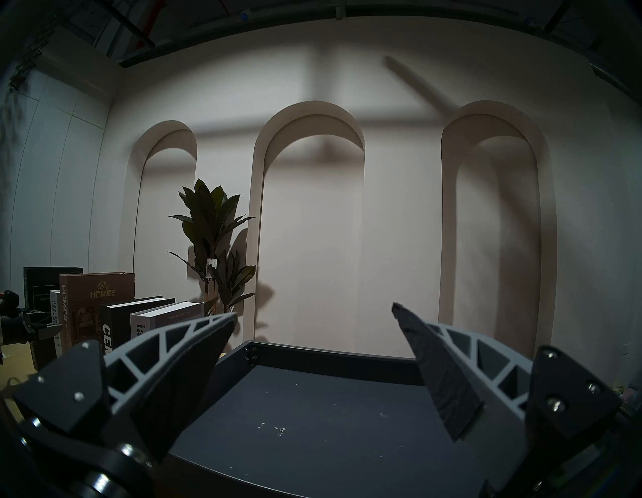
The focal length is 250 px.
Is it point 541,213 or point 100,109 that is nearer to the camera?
point 541,213

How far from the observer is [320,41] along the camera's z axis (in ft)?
5.50

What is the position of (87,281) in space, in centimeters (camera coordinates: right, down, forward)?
(-48.0, 6.5, 43.5)

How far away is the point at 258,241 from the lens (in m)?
1.89

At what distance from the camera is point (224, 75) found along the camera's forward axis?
5.953 ft

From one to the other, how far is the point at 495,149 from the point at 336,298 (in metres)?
1.58

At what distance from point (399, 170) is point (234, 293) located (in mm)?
1363

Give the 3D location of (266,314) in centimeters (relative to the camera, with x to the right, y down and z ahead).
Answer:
(-39.3, 50.0, 186.5)

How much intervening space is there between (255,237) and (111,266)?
54.86 inches

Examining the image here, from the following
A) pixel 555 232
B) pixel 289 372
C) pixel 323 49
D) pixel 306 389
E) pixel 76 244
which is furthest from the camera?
pixel 76 244

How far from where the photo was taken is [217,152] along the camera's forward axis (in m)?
1.78

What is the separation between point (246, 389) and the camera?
0.45 m

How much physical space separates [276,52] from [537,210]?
7.506ft

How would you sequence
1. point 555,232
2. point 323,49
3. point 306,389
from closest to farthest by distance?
point 306,389
point 555,232
point 323,49

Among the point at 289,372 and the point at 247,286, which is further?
the point at 247,286

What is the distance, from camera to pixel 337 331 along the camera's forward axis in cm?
174.6

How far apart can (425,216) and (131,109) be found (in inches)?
108.37

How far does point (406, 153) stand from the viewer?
152.8 centimetres

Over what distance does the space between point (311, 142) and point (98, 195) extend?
6.720ft

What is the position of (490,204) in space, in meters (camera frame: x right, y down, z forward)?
(1.204, -0.317, 1.586)

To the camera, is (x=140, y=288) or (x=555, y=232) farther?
(x=140, y=288)

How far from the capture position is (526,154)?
1537 mm

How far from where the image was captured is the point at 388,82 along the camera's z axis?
157.1 centimetres
